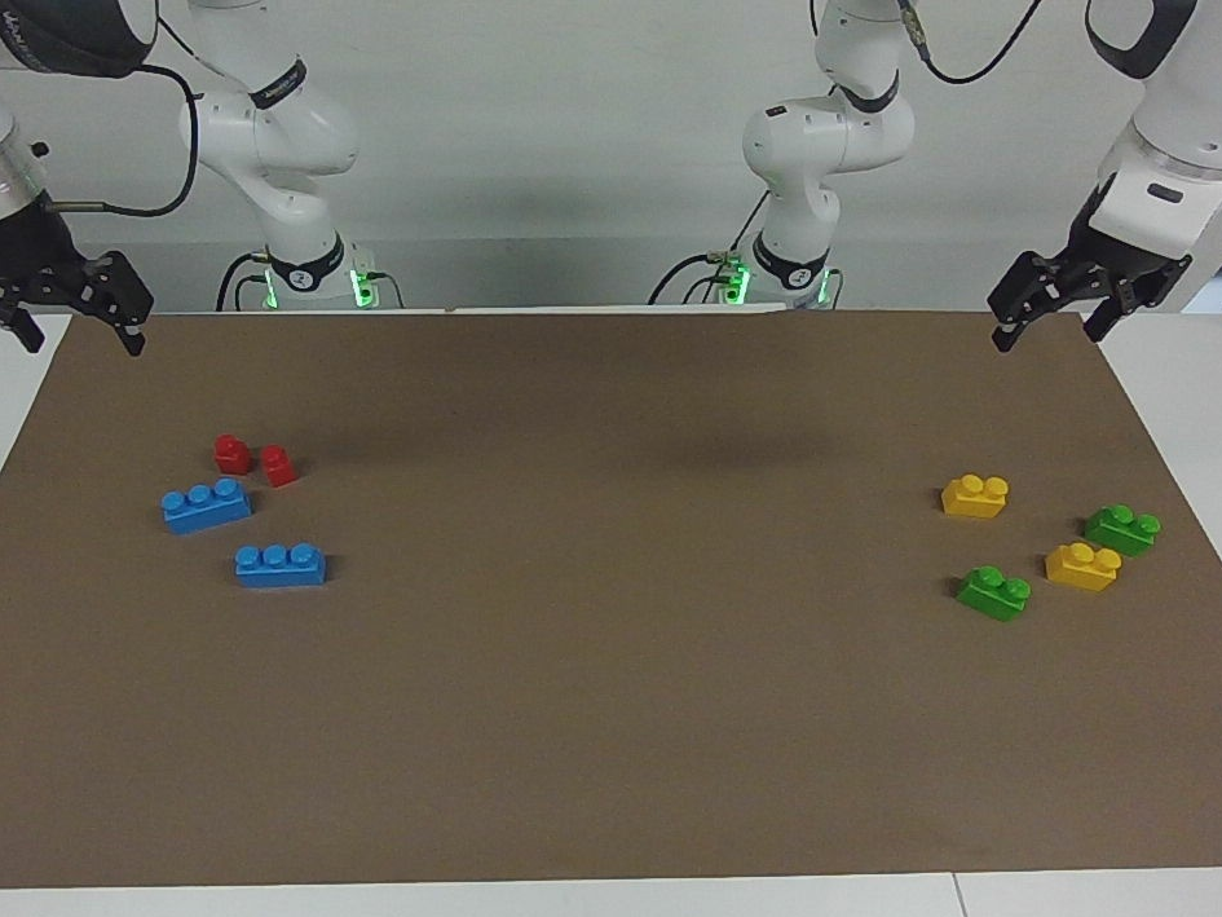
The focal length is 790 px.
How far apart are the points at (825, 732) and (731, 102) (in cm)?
129.7
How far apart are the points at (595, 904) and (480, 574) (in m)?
0.381
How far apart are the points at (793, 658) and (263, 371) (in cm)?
83.2
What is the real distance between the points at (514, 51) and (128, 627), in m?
1.243
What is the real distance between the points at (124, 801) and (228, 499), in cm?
35.0
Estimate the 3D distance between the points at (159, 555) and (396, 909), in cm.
51.4
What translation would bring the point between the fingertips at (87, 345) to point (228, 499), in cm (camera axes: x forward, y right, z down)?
26.8, 1.7, 15.2
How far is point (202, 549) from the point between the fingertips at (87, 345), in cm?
34.2
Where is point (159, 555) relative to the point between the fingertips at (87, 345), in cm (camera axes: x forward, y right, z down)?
26.4, -6.6, 22.1
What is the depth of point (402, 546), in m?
0.997
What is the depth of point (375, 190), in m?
1.773
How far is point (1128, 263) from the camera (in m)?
0.611
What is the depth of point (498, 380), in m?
1.163
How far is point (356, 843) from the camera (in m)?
0.801
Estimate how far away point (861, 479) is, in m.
1.067
